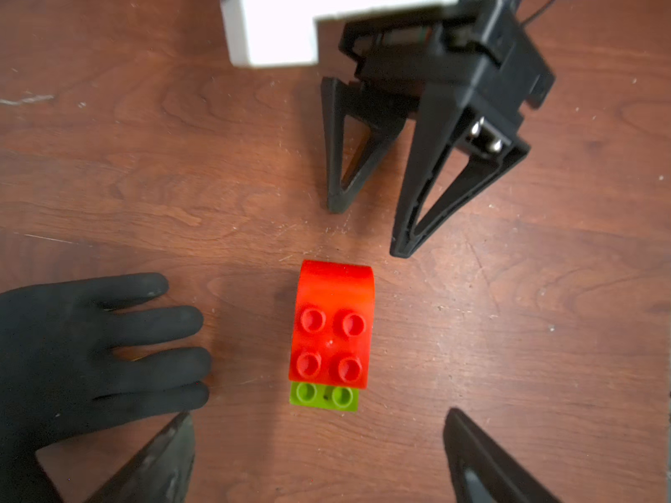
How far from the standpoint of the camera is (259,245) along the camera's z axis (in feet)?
0.71

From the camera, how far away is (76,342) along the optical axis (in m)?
0.18

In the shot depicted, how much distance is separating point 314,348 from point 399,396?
0.388 ft

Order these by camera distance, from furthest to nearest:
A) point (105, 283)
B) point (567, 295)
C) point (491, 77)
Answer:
1. point (567, 295)
2. point (105, 283)
3. point (491, 77)

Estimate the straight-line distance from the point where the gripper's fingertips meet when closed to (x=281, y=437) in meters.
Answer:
0.13

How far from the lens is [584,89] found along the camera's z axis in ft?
0.78

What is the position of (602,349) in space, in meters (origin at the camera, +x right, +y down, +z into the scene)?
(0.195, 0.067, 0.215)

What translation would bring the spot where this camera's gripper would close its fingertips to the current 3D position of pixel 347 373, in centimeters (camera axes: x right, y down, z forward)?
(0.9, -0.4, 2.4)

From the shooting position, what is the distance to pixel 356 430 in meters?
0.20

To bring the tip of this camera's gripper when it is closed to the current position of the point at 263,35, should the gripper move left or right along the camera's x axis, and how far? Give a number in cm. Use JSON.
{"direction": "left", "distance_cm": 2.3}

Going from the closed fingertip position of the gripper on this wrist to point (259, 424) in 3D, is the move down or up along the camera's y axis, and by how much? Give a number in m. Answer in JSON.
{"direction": "down", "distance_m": 0.065}

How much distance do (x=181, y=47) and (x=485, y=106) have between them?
24.3 cm

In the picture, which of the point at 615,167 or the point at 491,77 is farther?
the point at 615,167

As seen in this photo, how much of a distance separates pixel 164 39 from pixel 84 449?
306 millimetres

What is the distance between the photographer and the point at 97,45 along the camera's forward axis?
23.1 centimetres

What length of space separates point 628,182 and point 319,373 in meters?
0.28

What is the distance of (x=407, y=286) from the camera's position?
215mm

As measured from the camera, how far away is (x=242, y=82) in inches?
9.07

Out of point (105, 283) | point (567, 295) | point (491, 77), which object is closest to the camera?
point (491, 77)

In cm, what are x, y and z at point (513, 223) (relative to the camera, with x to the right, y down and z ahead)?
(13.5, -2.0, 22.3)

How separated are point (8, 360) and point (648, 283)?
1.480 ft

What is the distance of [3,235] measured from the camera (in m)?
0.21

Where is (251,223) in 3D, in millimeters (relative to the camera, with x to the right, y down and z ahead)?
(-66, -20, 217)

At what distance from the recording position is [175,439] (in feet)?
0.25

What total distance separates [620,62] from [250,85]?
29.8cm

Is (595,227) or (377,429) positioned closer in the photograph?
(377,429)

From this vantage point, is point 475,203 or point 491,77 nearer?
point 491,77
